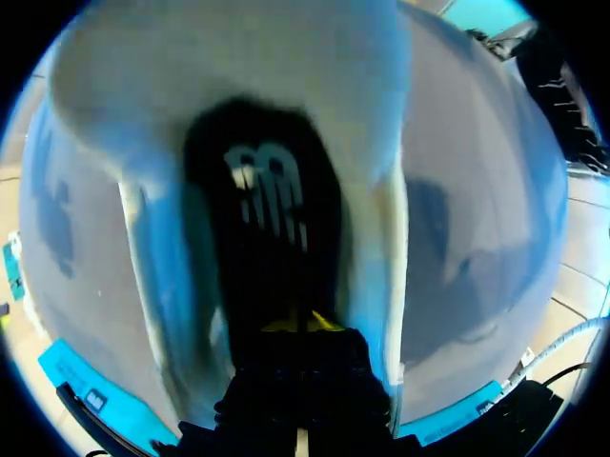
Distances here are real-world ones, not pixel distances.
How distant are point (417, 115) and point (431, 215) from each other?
0.256 feet

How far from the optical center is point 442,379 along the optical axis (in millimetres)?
172

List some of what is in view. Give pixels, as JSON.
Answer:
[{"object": "dark insole", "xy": [276, 189]}]

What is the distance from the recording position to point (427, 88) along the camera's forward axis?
0.367 feet

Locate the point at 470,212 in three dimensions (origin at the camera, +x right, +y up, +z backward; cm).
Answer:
(14.5, 1.8, -13.1)

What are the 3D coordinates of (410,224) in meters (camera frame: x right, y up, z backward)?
(0.076, 0.006, -0.129)

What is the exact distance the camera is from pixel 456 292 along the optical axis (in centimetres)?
14.3

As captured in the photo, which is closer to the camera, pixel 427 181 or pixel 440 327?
pixel 427 181

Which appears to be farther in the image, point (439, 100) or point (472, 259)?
point (472, 259)

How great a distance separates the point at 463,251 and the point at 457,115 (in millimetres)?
123

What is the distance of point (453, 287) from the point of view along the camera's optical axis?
14.2 cm

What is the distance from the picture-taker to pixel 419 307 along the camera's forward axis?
0.467 feet

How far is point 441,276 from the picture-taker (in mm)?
139

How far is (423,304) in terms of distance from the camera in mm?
142

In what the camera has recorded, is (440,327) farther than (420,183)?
Yes

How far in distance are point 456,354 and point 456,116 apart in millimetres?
266

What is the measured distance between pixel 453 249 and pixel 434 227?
0.107ft

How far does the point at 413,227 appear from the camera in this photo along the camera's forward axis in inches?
5.11
